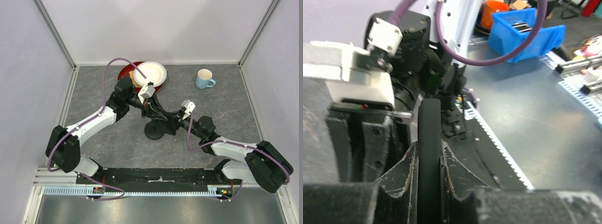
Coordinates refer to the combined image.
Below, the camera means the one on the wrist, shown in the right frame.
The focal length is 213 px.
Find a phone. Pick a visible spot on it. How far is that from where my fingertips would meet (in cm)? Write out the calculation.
Where the fingertips would meet: at (430, 146), depth ≈ 14.9 cm
Phone: at (429, 124), depth ≈ 11.8 cm
Forward = object depth - fingertip depth = 11.8 - 14.9 = -3.1 cm
Right of the fingertips ≈ 0.0 cm
Down from the fingertips ≈ -1.6 cm
Distance = √(forward² + right² + down²) = √((-3.1)² + 0.0² + (-1.6)²) = 3.5 cm
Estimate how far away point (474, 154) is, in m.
0.480
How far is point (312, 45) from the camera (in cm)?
14.1
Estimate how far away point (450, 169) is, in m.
0.095
